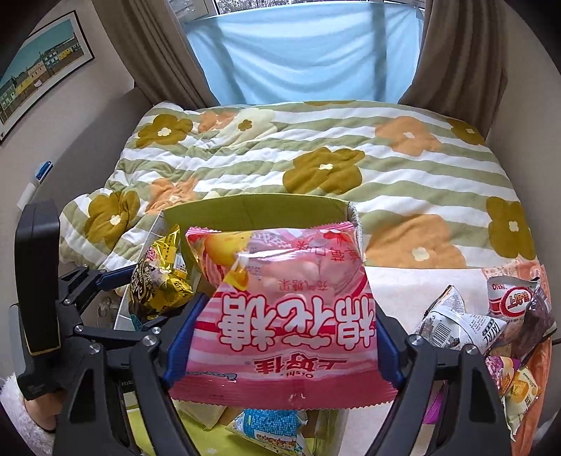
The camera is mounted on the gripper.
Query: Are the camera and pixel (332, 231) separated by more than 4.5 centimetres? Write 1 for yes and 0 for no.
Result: 1
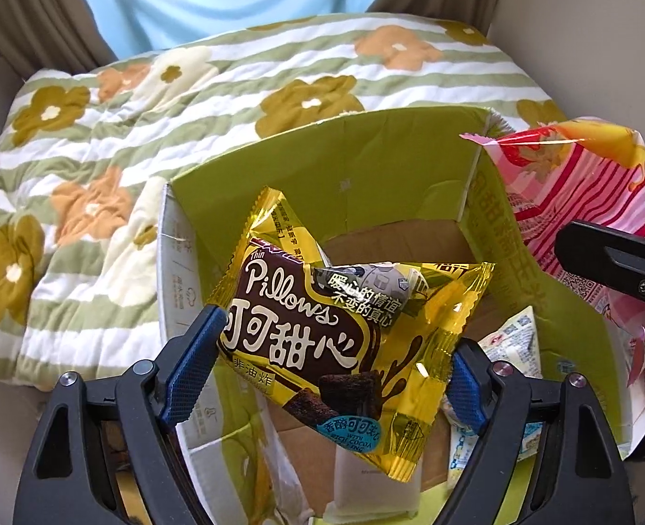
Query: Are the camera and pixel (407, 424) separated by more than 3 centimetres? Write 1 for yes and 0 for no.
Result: 1
